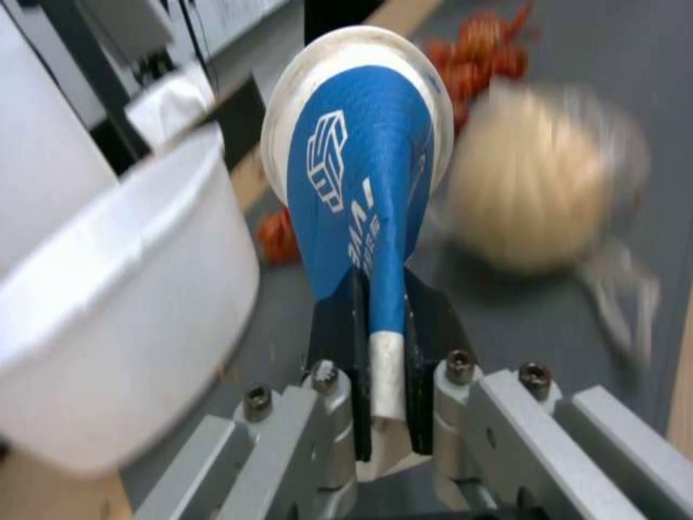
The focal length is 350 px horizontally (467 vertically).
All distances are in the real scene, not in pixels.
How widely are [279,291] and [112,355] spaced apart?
0.400 ft

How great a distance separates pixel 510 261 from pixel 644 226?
71 millimetres

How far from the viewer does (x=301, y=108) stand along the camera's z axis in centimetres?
15.4

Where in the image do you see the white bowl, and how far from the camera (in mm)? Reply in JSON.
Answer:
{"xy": [122, 304], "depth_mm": 186}

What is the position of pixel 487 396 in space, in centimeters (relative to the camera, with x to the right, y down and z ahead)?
(3.1, 2.2, 7.6)

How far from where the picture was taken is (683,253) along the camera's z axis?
16.0 centimetres

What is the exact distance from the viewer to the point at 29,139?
43.0 cm

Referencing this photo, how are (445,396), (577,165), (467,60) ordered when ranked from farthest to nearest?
(467,60), (577,165), (445,396)

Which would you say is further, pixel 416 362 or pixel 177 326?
pixel 177 326

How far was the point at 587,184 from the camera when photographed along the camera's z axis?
163 millimetres

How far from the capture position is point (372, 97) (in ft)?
0.457

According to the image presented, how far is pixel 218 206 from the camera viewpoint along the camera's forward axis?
237 mm

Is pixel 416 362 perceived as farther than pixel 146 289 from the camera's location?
No

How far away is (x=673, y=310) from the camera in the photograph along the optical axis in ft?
0.485

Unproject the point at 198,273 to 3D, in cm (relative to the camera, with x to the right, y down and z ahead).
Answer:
(-9.2, 0.5, 22.0)

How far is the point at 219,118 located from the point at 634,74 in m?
0.495

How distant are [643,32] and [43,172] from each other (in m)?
0.647

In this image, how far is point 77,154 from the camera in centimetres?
46.9

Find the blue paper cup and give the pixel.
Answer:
[361,187]

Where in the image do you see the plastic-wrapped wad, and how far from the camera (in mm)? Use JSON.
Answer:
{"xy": [534, 187], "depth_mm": 163}
